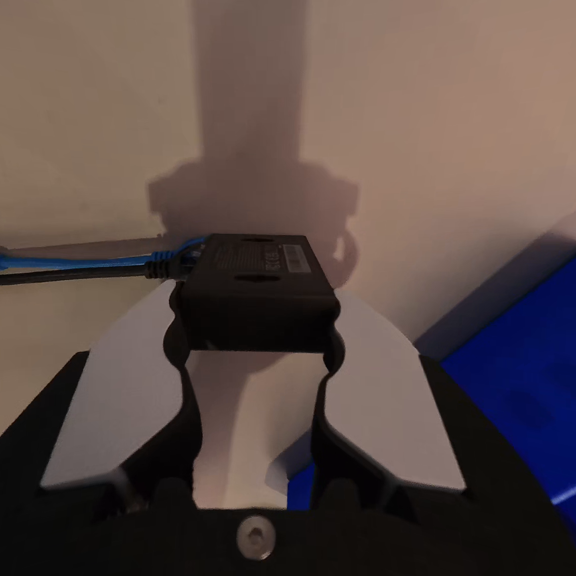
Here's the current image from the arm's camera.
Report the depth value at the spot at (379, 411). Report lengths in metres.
0.074 m.
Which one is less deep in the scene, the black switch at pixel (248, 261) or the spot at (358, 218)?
The black switch at pixel (248, 261).
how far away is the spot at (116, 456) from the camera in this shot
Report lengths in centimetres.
5.7 cm.
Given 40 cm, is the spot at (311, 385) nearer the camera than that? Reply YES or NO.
YES.
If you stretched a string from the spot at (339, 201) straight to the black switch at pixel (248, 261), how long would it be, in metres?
0.073 m.
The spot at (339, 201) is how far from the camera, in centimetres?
18.2 cm.
